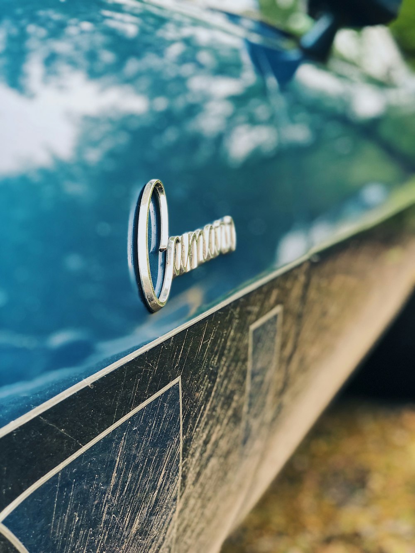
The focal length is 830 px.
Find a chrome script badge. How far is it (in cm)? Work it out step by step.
Location: (172, 249)
Edges: (139, 284), (228, 215)
Apparent size = sqrt((228 - 139)**2 + (284 - 215)**2) = 113 px
Actual size ~ 5.5 cm
Distance from the camera = focal length * actual size / apparent size = 830 * 5.5 / 113 = 40.4 cm
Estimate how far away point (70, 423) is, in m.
0.360
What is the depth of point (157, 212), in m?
0.410
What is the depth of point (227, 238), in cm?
47.9
